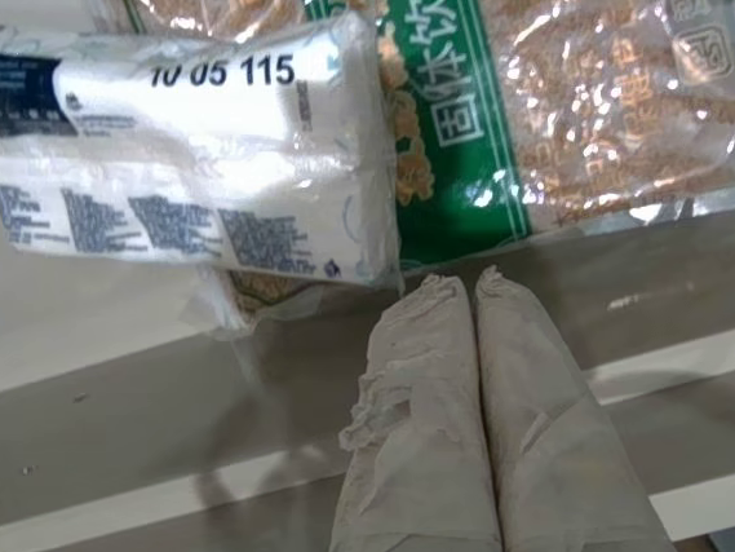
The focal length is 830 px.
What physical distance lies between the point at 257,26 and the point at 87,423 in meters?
0.189

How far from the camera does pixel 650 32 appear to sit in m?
0.339

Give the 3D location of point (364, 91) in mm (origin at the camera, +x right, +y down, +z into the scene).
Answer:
(0, -65, 302)

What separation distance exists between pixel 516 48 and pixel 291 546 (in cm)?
21.4

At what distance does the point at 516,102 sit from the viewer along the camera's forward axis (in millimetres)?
346

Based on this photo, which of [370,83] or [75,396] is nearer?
[370,83]

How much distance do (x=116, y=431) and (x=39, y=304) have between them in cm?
10.7

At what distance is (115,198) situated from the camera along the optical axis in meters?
0.355

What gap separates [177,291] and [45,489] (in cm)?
13.0

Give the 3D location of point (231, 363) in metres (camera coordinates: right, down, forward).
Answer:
(-0.063, 0.041, 0.392)

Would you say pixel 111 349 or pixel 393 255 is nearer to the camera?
pixel 393 255

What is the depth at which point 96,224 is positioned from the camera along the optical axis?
1.211 ft

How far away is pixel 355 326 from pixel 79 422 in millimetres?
135

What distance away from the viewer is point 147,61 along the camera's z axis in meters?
0.316

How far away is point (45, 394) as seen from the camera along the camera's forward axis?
0.429m

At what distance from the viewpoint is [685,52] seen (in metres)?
0.338

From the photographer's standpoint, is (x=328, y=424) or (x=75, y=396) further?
(x=75, y=396)

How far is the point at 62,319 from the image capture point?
0.436 meters

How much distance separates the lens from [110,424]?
36.9 centimetres

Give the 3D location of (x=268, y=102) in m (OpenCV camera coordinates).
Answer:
(-0.034, -0.060, 0.302)

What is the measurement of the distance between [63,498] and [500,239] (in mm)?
205
